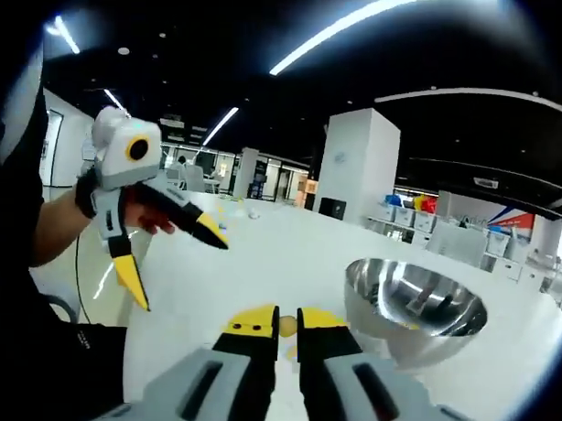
The white pillar @ [359, 162] is at a depth of 2.81m.
Depth-wise, of pixel [395, 257] and pixel [199, 256], the nearer is pixel [199, 256].
In the comparison between the bowl @ [406, 344] and pixel [390, 153], the closer to the camera is the bowl @ [406, 344].
